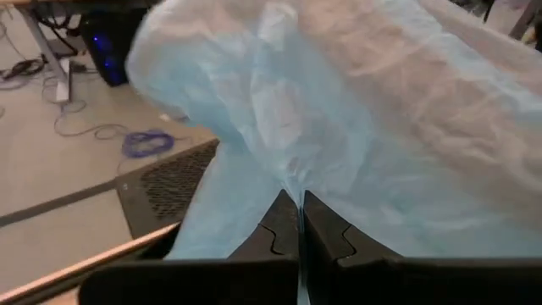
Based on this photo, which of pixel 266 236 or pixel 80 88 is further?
pixel 80 88

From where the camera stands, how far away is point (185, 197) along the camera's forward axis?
2.472ft

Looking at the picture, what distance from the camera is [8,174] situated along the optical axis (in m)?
1.54

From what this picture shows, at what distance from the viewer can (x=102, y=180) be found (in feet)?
5.01

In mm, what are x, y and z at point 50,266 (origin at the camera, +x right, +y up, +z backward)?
(-969, -483, -1179)

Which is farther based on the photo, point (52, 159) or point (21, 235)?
point (52, 159)

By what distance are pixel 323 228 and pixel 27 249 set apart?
1.67 m

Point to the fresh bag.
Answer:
[339, 111]

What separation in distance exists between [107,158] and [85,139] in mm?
267

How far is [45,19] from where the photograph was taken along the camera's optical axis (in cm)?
197.4

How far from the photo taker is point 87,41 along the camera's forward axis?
6.716 ft

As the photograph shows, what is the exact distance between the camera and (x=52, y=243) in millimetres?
1256

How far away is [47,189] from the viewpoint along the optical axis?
4.844ft

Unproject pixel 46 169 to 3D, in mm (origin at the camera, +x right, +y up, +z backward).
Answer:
(-1319, -84, -1575)

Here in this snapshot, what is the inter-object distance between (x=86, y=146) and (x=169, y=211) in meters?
1.37

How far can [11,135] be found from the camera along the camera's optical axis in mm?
1775

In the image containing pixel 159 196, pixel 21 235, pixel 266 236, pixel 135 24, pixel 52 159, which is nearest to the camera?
pixel 266 236

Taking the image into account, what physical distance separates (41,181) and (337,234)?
1.95 meters
